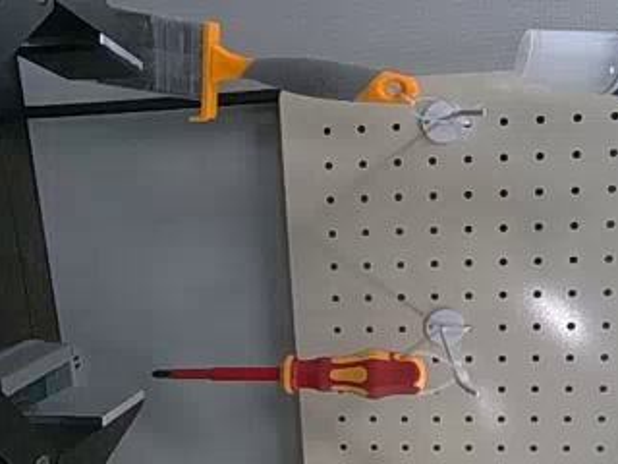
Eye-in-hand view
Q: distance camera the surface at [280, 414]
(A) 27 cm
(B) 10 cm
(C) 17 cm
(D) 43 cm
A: D
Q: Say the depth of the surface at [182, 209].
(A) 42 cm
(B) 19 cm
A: A
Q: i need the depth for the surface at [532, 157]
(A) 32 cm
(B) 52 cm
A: A
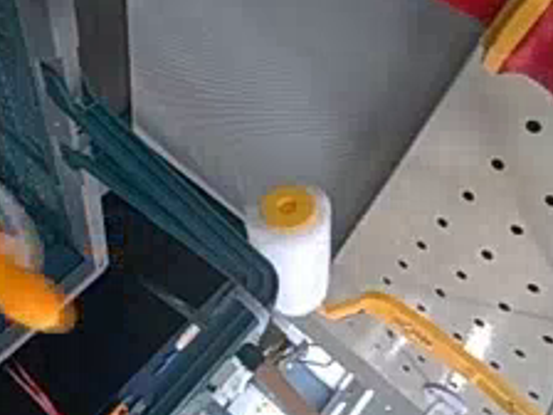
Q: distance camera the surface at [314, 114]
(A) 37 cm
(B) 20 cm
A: A
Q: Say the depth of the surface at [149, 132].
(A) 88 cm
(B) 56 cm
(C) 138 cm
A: B
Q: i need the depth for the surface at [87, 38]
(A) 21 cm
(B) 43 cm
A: B
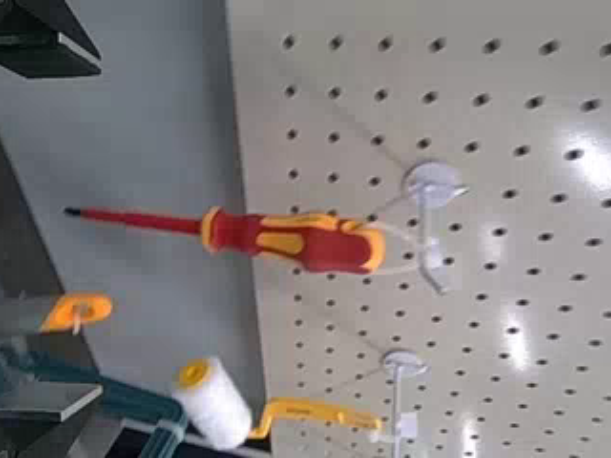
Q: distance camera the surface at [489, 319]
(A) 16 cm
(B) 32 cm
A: B
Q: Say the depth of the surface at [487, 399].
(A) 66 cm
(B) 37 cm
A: B
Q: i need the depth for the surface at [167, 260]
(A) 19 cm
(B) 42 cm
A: B
